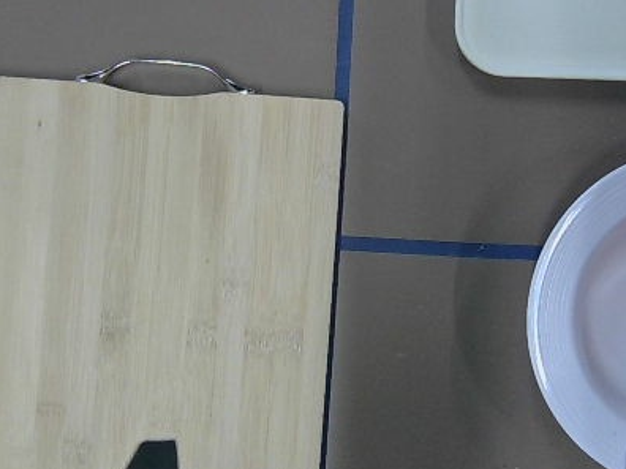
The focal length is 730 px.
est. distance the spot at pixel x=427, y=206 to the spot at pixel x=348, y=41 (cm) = 12
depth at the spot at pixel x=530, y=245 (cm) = 50
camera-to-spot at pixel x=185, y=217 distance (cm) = 49
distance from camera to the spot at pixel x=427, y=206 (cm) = 49
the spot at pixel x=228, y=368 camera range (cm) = 49
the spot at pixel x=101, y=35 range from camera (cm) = 49
